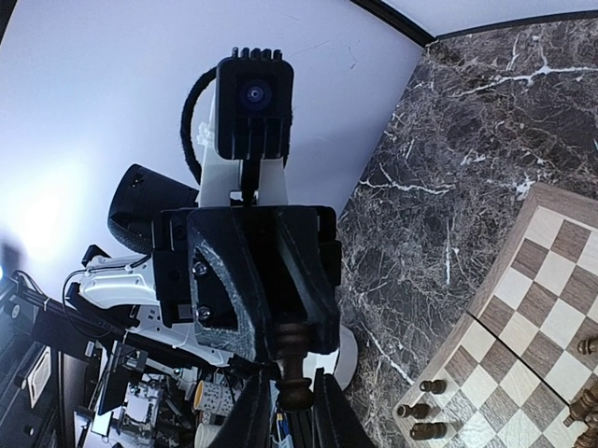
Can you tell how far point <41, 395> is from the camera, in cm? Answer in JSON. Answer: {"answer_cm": 328.3}
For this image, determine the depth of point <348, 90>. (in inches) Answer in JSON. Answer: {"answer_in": 25.4}
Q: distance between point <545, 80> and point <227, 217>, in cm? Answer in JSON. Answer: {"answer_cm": 39.7}
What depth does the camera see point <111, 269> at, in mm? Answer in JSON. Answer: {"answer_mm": 344}
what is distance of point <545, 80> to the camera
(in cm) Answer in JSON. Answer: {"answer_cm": 27.2}
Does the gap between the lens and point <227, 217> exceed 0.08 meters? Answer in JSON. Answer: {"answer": true}
